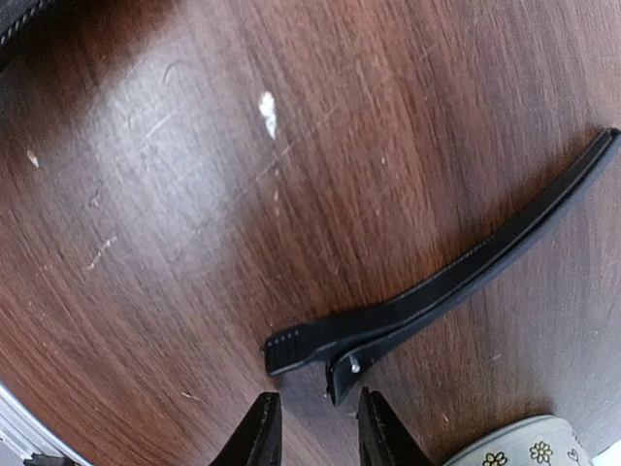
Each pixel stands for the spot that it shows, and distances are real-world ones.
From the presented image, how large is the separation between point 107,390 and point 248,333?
0.232ft

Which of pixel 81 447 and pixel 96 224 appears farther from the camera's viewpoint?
pixel 81 447

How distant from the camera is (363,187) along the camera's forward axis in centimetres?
7.1

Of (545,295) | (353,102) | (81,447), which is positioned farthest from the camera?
(81,447)

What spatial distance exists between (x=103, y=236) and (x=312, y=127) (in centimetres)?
5.9

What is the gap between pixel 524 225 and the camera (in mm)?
75

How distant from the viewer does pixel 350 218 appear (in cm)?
7.4

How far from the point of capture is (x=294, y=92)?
0.063m

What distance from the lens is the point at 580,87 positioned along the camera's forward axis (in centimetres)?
6.2

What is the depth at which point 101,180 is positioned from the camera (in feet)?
0.221

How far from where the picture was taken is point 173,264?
0.253 ft

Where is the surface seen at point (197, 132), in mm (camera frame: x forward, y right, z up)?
(65, -25, 21)

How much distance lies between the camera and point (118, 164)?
0.066m

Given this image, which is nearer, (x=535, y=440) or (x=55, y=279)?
(x=55, y=279)

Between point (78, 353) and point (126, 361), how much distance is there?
2.2cm

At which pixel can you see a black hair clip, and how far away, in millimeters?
[437, 291], 81 millimeters

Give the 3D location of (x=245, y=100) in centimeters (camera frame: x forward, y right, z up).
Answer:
(6.3, -1.4, 2.7)

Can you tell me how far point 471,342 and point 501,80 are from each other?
0.077 m
